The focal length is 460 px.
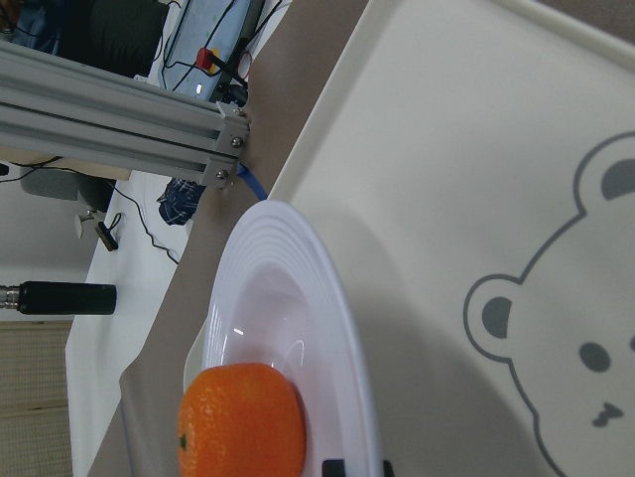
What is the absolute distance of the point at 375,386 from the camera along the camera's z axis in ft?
0.797

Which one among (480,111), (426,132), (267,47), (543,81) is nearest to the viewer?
(543,81)

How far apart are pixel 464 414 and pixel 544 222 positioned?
0.291 ft

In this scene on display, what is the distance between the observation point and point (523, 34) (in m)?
0.197

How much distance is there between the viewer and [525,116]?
0.192 metres

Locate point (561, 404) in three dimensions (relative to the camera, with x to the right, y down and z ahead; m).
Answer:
(0.089, 0.062, 0.169)

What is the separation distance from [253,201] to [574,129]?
0.810 ft

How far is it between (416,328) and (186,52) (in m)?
0.680

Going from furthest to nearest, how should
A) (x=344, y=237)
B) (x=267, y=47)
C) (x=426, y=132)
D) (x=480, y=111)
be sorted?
(x=267, y=47) > (x=344, y=237) > (x=426, y=132) > (x=480, y=111)

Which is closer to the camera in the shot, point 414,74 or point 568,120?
point 568,120

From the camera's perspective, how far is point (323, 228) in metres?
0.292

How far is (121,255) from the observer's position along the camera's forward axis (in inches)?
41.86

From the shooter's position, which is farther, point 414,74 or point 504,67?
point 414,74

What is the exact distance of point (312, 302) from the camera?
0.170m

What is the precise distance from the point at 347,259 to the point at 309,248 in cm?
10.3

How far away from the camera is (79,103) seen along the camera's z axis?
322mm

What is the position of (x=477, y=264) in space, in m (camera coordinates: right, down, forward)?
(0.070, 0.012, 0.202)

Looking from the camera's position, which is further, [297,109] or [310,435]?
[297,109]

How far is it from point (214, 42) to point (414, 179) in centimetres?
52.6

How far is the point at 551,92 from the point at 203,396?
195 mm

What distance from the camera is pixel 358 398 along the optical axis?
121 mm

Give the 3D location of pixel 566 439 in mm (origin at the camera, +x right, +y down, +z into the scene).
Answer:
(90, 73, 166)

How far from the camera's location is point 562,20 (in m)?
0.178
